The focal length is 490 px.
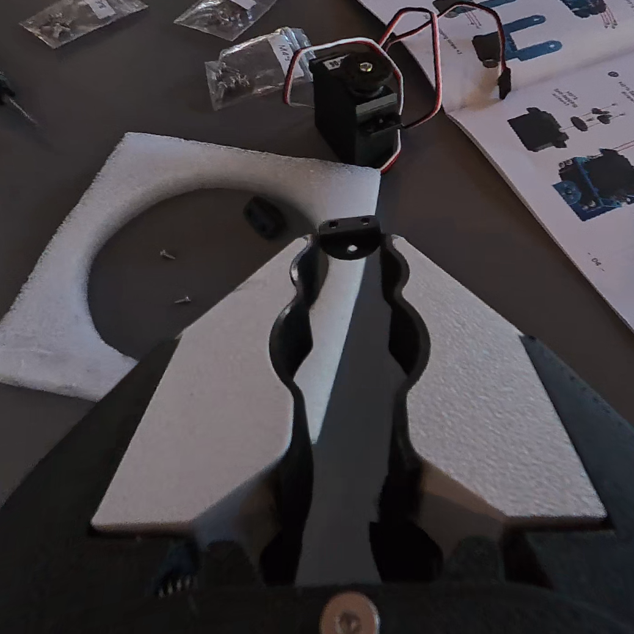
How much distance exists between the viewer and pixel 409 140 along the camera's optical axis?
0.232 meters

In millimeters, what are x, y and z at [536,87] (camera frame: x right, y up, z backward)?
(118, 122, -243)

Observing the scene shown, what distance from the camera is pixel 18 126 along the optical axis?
0.248 m

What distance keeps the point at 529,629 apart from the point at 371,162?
194 millimetres

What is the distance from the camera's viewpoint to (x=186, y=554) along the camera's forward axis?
2.63 inches

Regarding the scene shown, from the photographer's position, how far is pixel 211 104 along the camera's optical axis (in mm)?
250

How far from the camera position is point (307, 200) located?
0.667ft

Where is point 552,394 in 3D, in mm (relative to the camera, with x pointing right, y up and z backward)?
(40, -13, -80)

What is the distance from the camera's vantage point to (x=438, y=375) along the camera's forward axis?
85 mm

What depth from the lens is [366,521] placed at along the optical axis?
15.5 cm

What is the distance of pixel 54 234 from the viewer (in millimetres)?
214
